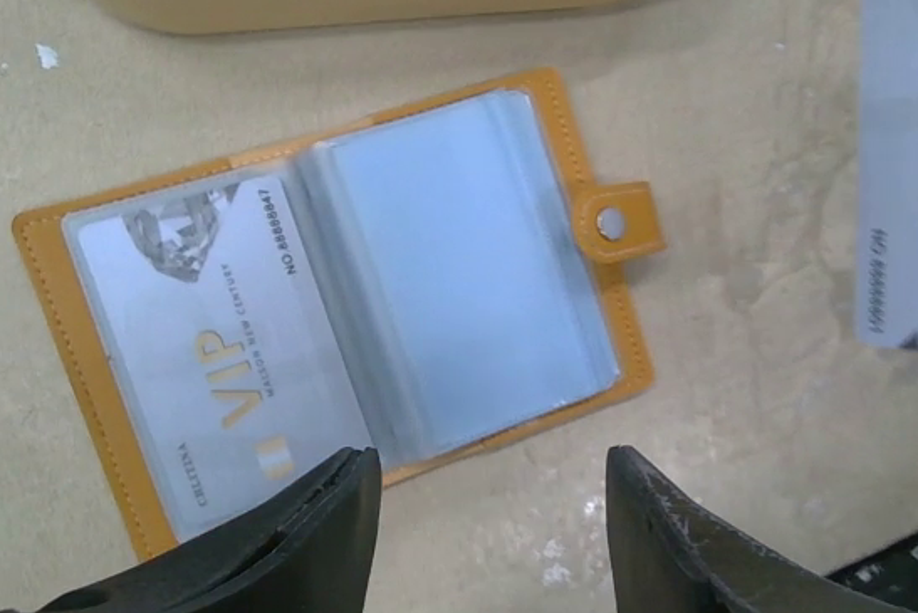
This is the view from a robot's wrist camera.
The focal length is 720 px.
The card holder at x=343, y=303: still ahead of the fingertips after they advance 4.4 cm in the direction they face?
A: No B: Yes
=> B
Should the TCP slide left or right to align with the card holder at x=343, y=303?
A: right B: left
=> B
